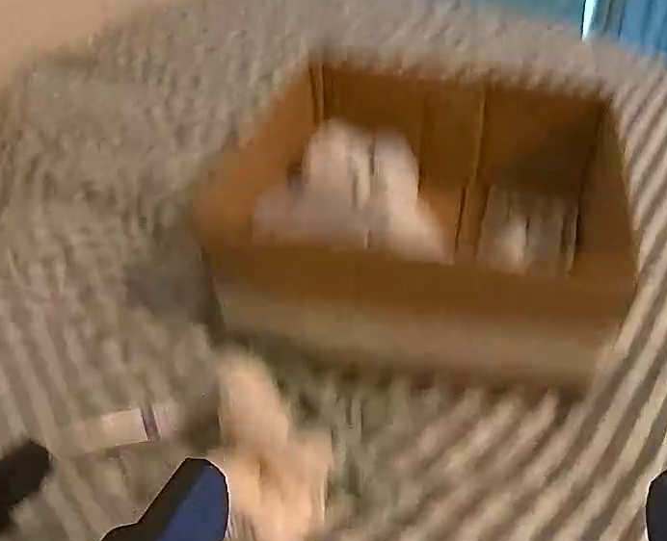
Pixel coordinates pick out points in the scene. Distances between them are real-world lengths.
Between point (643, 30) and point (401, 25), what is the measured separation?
1.828m

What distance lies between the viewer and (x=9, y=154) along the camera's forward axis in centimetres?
52.5

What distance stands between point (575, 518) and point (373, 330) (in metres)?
0.143

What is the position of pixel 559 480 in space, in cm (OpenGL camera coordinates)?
(11.9, -11.3, -28.8)

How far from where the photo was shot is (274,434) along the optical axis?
25.8cm

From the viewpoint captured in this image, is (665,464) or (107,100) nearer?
(665,464)

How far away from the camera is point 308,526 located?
0.249 m

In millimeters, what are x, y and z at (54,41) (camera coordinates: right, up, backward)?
(-374, 297, -678)

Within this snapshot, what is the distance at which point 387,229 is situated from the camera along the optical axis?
341mm

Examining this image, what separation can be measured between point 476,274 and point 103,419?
224mm

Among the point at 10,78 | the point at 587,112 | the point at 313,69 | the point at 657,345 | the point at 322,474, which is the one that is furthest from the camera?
the point at 10,78

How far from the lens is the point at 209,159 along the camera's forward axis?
477 mm

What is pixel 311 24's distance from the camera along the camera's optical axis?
725 mm

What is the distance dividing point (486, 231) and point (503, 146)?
0.064 metres

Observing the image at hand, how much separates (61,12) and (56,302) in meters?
0.495

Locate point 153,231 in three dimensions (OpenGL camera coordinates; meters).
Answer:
(-0.138, 0.030, -0.440)

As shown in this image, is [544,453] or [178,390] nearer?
[544,453]

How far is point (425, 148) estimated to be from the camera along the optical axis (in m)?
0.431

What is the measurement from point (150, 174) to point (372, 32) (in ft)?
1.231

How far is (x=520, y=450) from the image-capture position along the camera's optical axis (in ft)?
1.004

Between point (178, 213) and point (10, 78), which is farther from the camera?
point (10, 78)

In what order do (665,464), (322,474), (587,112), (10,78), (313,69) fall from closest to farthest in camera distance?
1. (322,474)
2. (665,464)
3. (587,112)
4. (313,69)
5. (10,78)

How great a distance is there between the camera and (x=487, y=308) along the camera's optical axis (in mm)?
270
